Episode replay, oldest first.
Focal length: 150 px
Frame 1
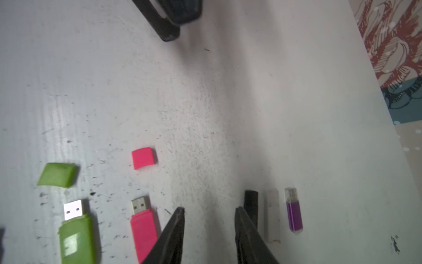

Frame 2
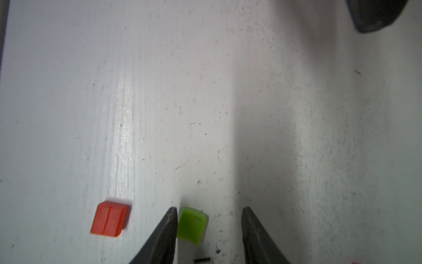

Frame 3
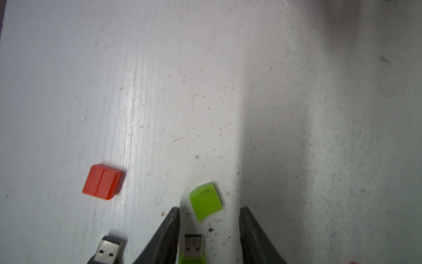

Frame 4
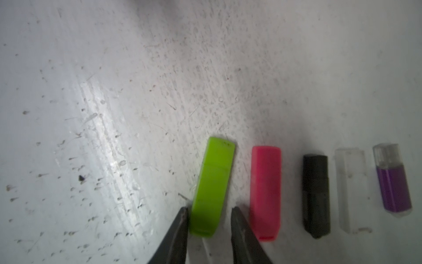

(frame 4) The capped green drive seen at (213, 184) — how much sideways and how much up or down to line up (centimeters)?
right 0.2; up 1.7
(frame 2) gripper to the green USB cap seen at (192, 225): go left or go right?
left
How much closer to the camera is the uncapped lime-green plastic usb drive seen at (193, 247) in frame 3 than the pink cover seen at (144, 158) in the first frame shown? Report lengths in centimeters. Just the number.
4.5
